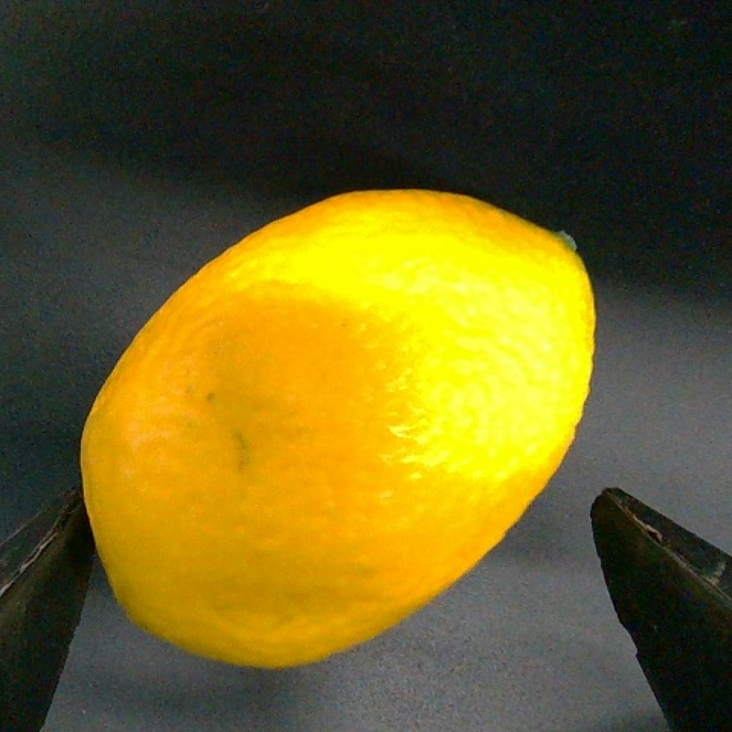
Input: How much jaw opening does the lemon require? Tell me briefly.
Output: Looks like 5.5 cm.
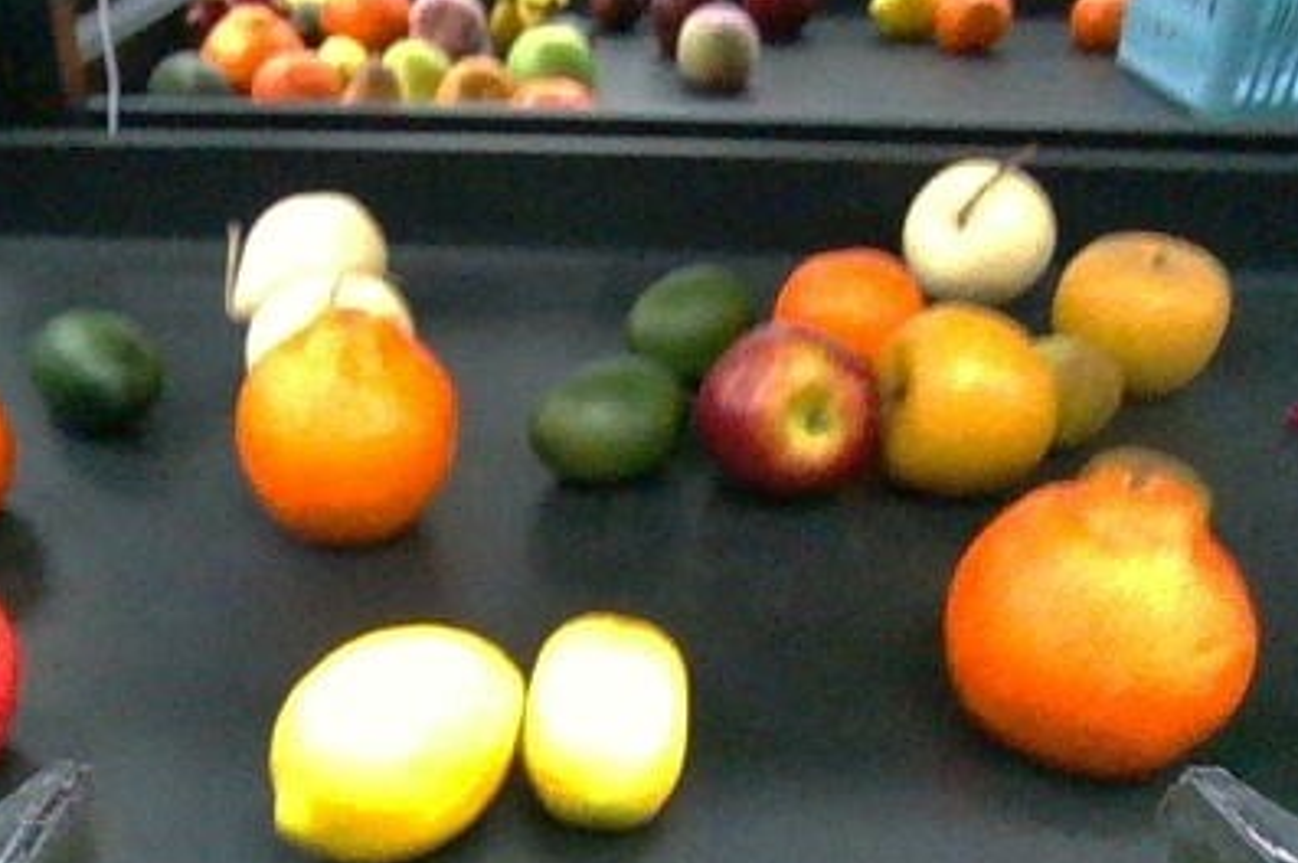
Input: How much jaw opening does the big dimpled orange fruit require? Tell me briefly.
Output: Looks like 10.2 cm.
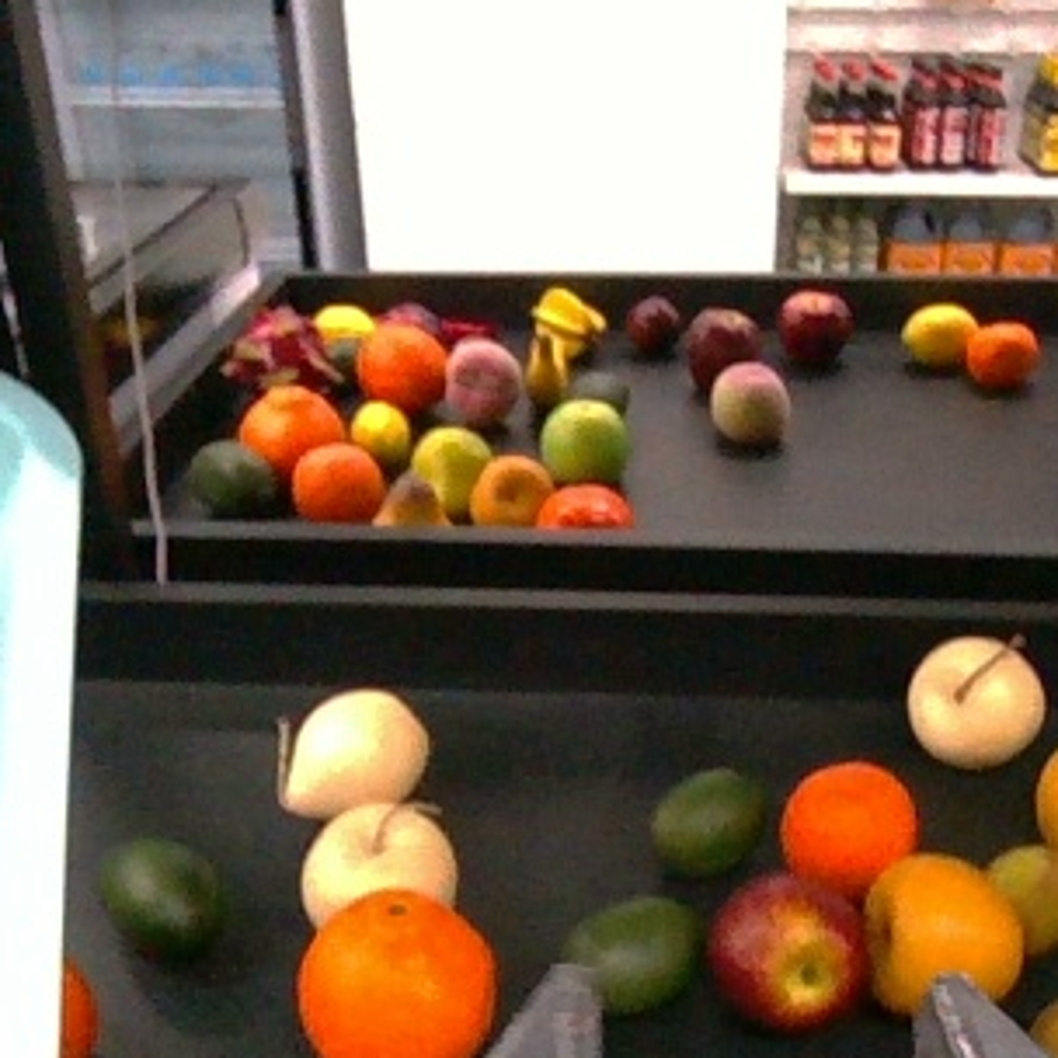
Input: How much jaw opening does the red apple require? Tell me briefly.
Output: Looks like 8.0 cm.
